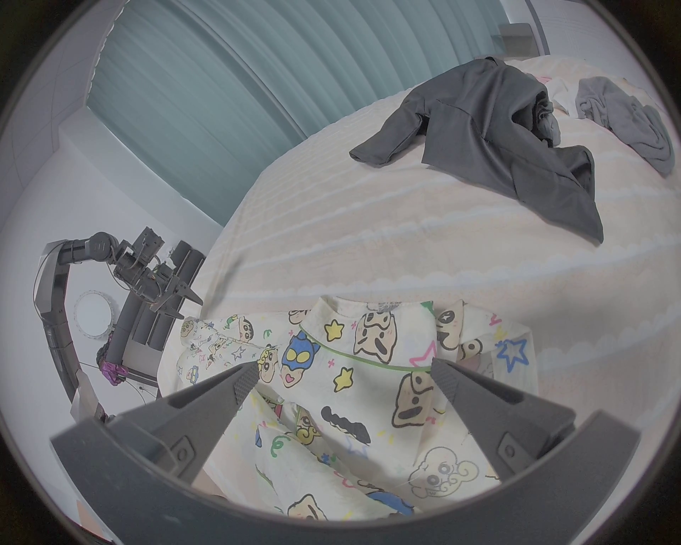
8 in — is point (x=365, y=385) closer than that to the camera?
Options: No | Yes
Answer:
Yes
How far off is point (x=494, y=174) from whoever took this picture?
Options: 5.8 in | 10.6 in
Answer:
5.8 in
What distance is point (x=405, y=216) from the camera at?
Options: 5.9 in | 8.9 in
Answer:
8.9 in
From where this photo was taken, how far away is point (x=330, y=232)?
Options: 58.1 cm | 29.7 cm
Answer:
29.7 cm
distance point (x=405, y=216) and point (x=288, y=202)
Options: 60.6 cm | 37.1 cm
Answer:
37.1 cm
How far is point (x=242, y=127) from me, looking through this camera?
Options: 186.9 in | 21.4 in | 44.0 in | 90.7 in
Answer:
44.0 in
